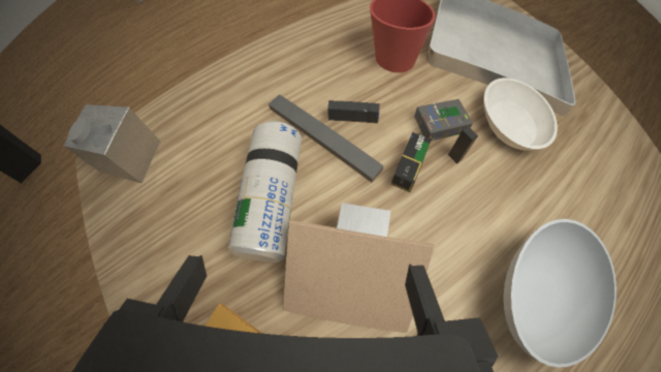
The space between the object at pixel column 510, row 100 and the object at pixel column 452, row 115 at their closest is 0.9 inches.
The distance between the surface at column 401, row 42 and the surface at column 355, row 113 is 4.0 inches.
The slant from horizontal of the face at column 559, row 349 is 61 degrees.
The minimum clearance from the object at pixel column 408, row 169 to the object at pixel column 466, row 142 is 1.0 inches.
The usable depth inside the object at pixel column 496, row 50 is 1.0 inches.
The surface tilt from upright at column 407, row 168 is 90 degrees.
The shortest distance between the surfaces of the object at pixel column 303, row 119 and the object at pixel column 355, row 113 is 0.5 inches.
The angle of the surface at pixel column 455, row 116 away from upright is 90 degrees.
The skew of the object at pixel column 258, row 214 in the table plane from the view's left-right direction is 85 degrees.
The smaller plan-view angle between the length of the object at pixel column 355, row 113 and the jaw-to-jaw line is 4 degrees.
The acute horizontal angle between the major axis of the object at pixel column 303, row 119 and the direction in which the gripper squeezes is 39 degrees.
